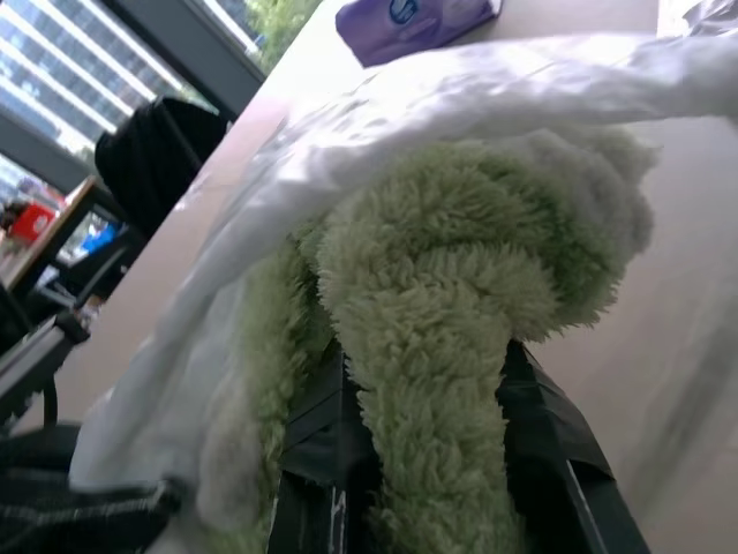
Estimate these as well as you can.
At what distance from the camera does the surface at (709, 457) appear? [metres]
0.115 meters
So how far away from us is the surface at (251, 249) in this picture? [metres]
0.088 meters
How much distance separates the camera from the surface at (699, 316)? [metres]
0.134 meters
